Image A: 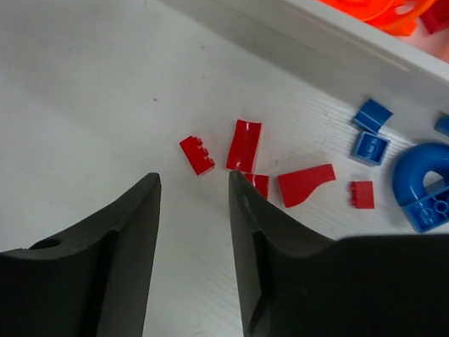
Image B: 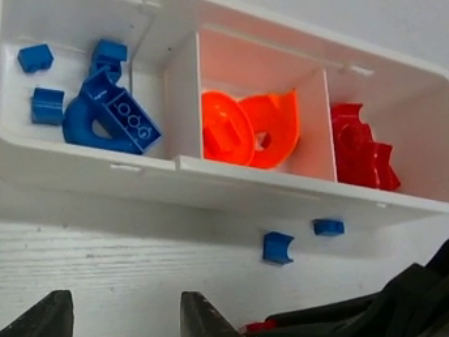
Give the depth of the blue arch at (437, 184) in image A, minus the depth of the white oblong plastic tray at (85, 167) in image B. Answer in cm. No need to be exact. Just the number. -4
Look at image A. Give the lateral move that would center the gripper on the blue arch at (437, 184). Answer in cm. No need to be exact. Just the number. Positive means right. +13
